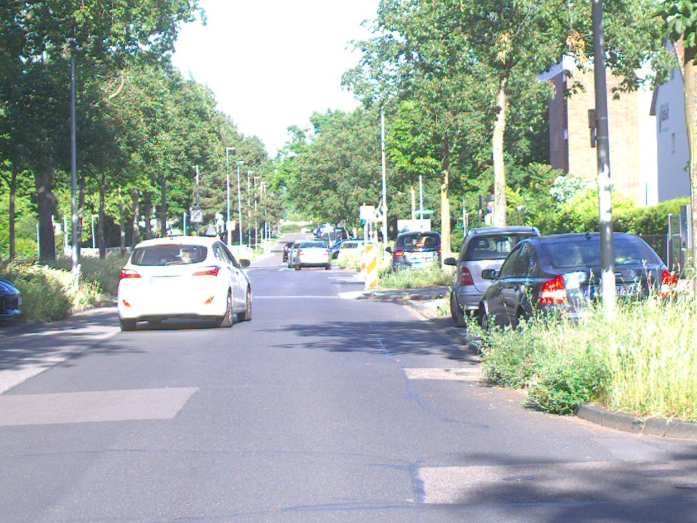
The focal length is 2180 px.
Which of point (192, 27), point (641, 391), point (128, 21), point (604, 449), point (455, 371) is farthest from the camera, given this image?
point (192, 27)

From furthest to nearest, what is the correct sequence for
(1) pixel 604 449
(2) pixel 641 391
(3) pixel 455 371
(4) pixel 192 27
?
(4) pixel 192 27, (3) pixel 455 371, (2) pixel 641 391, (1) pixel 604 449

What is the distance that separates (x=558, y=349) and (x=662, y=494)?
29.7 ft

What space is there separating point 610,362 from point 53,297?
2400 cm

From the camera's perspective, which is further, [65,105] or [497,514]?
[65,105]

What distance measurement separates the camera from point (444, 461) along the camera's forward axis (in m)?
14.0

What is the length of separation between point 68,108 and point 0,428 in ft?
135

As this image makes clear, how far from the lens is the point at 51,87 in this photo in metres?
57.5

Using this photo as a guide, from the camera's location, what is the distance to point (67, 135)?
57.1m

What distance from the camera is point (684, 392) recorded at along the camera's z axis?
53.5ft

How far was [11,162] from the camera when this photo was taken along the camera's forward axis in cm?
5604

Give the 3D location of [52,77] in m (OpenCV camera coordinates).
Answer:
(-7.76, -4.77, 56.95)

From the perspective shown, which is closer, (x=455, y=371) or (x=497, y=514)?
(x=497, y=514)

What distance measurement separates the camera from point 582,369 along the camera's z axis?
57.7 ft

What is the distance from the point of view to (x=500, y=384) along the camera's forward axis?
71.5 feet

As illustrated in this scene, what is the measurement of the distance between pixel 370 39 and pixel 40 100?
353 inches

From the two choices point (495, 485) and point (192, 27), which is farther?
point (192, 27)

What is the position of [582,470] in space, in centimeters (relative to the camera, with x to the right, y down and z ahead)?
(142, 126, 1320)

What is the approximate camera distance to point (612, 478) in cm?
1275

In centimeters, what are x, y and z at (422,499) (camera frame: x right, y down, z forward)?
(41, 130, 1195)

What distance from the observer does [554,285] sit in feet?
78.9

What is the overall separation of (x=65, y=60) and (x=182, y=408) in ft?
131

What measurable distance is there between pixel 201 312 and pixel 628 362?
18.0 m
